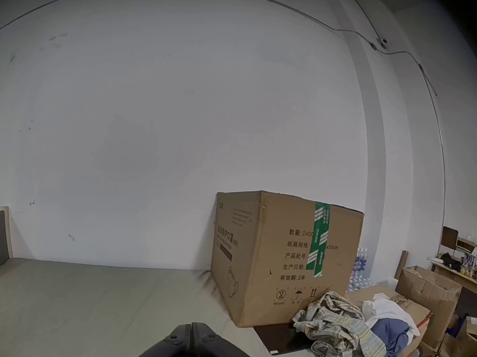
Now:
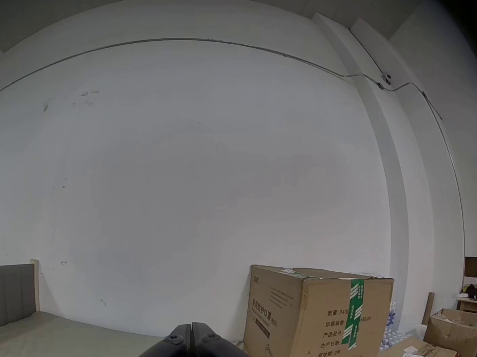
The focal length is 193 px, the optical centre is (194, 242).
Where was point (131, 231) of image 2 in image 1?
[96, 162]
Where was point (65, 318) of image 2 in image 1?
[37, 260]
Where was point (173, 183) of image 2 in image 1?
[138, 112]
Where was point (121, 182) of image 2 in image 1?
[87, 115]
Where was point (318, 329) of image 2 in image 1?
[278, 247]
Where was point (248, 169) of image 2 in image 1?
[217, 99]
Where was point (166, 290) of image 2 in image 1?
[131, 218]
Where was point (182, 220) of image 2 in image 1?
[146, 148]
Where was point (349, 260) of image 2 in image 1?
[321, 199]
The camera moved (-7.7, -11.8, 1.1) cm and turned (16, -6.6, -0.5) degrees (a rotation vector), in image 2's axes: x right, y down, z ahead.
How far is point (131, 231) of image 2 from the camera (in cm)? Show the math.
Match in image 1: (96, 162)
Lens distortion: too large to triangulate
Depth by eye ≈ 116.4 cm
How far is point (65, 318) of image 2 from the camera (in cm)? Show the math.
Match in image 1: (37, 260)
Lens distortion: too large to triangulate
Depth by eye ≈ 110.7 cm
